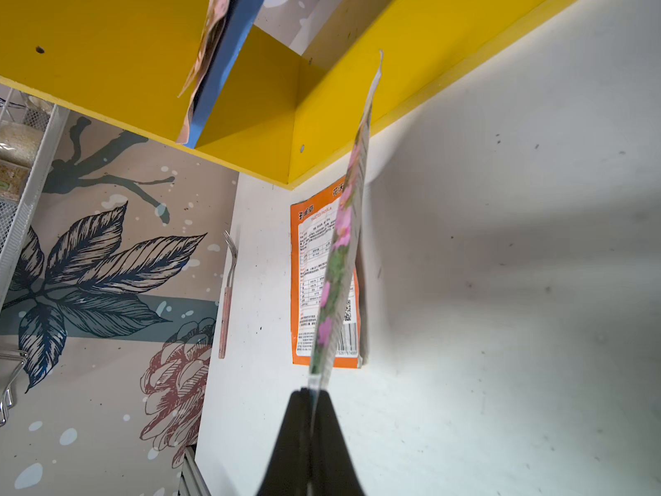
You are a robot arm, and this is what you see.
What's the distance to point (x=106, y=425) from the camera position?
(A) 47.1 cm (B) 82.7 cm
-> A
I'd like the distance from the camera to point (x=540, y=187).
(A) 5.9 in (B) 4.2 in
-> A
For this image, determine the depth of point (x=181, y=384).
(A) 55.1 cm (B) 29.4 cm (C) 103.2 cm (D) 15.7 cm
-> A
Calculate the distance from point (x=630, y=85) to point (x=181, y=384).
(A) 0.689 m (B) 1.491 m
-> A
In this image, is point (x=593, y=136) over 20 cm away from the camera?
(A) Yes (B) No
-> B
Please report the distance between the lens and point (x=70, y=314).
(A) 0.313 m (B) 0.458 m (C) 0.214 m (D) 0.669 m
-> B
